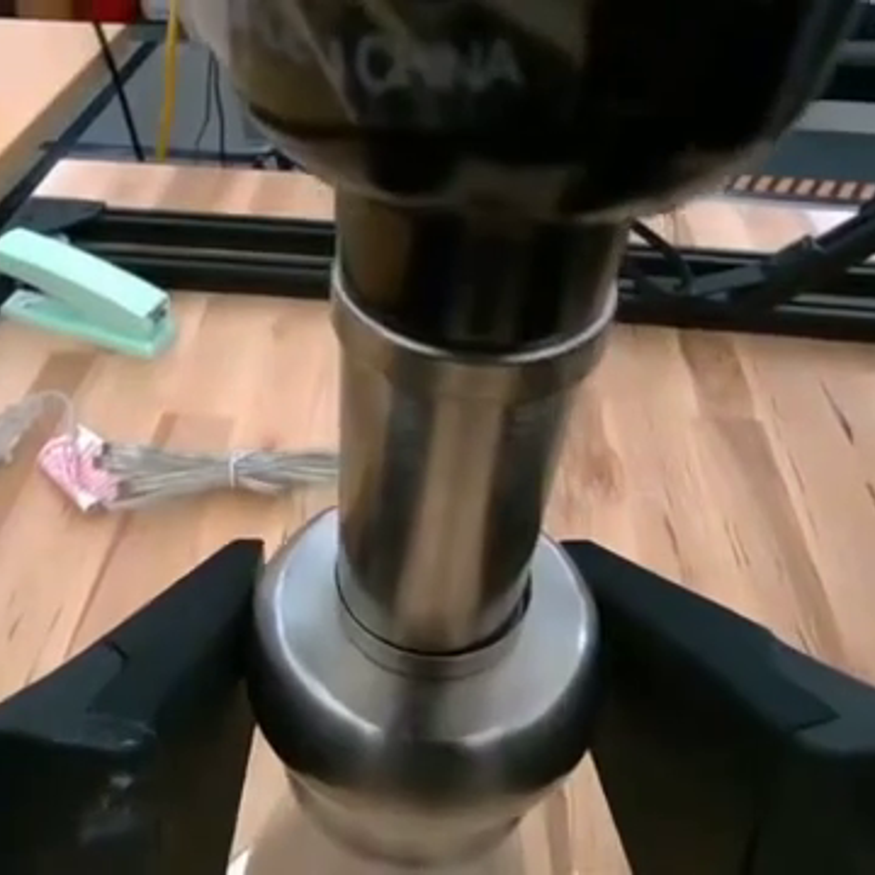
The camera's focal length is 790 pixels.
Projected onto the approach axis, the distance from the fingertips to the green stapler at <81, 292> comes to 13.2 inches.
In this image, the green stapler at <81, 292> sits on the gripper's left.
